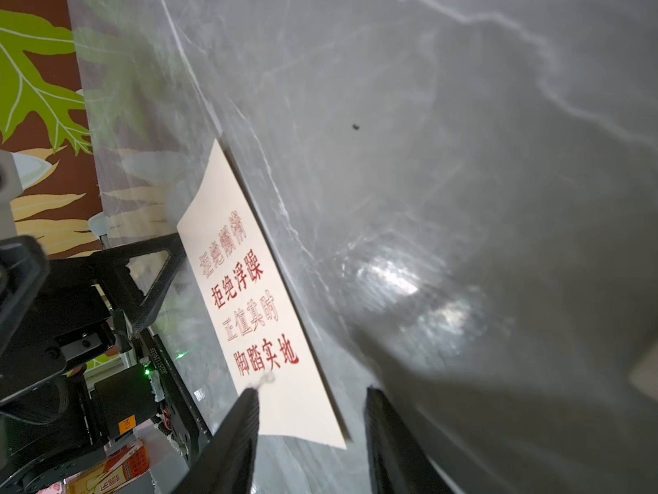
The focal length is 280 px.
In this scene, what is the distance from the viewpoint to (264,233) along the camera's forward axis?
124 mm

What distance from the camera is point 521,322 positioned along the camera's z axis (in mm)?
65

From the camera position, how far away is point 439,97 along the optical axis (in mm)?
65

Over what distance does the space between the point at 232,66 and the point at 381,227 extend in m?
0.092

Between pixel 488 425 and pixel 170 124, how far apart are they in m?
0.205

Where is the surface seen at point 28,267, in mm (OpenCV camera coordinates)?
(-114, 7, 97)

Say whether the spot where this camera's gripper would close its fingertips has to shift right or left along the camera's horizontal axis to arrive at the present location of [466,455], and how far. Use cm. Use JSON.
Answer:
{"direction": "right", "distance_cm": 4.5}

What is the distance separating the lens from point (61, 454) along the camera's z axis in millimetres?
245

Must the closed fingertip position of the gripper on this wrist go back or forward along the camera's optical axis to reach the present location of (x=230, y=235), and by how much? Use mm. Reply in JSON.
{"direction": "forward", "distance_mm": 50}

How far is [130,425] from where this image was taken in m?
0.293

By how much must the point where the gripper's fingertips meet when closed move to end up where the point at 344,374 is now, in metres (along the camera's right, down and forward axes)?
(0.012, -0.005, 0.012)

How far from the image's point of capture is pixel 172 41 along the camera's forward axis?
0.470 ft

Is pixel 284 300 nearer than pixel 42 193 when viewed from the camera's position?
Yes

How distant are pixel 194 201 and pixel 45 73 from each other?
0.413m

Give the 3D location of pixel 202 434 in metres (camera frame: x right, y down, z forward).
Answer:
(-0.130, 0.180, 0.276)

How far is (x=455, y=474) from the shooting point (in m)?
0.084

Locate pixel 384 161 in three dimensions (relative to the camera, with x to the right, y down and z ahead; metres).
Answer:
(0.015, -0.022, 0.078)

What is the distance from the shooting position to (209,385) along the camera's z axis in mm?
230

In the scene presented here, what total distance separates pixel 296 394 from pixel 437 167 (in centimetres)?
11.5

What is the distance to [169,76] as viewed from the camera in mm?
155

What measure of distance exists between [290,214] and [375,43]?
59mm

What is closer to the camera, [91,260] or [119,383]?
[91,260]

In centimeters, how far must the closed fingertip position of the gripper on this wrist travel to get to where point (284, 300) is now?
4.2

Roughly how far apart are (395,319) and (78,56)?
46.7cm

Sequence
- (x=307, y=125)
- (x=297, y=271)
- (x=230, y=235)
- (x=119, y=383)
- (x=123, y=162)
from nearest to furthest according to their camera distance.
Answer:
(x=307, y=125) < (x=297, y=271) < (x=230, y=235) < (x=123, y=162) < (x=119, y=383)

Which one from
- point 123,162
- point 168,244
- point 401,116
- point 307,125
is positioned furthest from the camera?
point 123,162

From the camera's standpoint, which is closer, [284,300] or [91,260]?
[284,300]
